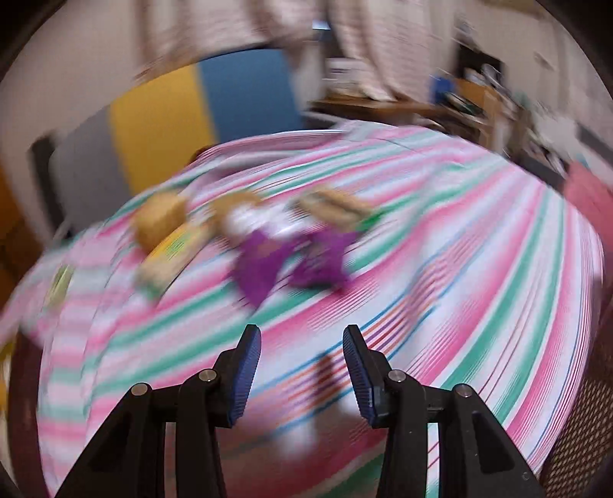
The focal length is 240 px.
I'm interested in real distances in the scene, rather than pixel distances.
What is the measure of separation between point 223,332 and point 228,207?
13.5cm

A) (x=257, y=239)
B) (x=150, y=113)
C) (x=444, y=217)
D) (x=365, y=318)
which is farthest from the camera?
(x=150, y=113)

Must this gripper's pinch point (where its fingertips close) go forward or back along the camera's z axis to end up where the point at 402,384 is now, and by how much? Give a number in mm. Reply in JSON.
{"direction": "back", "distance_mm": 59}

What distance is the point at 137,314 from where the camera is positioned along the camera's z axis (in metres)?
0.184

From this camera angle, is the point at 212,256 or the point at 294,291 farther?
the point at 212,256

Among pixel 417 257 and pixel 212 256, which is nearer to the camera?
pixel 417 257

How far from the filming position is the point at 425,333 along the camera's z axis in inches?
5.43

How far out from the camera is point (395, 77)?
904 mm

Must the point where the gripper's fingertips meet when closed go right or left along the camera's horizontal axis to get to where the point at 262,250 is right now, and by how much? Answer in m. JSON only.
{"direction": "left", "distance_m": 0.030}

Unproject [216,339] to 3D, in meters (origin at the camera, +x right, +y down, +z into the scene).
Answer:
(-0.063, 0.054, 0.162)

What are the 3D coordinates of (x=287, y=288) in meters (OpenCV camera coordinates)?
(-0.011, 0.017, 0.191)

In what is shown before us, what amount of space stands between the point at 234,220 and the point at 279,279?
75mm

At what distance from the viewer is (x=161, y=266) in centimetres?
20.4

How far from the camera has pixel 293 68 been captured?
90.1 cm

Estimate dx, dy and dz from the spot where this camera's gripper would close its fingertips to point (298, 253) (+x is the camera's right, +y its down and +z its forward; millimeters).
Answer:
(-3, -48, 52)

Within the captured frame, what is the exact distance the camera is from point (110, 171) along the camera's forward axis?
0.627 meters

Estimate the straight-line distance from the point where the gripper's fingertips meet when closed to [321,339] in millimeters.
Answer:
30

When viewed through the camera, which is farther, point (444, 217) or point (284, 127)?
point (284, 127)

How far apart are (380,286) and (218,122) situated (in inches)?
33.71

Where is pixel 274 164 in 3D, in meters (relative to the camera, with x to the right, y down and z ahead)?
(-0.049, -0.188, 0.396)

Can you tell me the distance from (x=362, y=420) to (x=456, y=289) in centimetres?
12.5

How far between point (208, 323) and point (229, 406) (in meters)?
0.123

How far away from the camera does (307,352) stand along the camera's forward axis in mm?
148

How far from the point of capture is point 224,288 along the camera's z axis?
200 mm

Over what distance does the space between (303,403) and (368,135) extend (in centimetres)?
61.6

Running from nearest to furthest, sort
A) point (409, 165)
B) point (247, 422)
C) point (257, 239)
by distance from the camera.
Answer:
point (247, 422) < point (257, 239) < point (409, 165)

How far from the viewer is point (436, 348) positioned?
0.424 feet
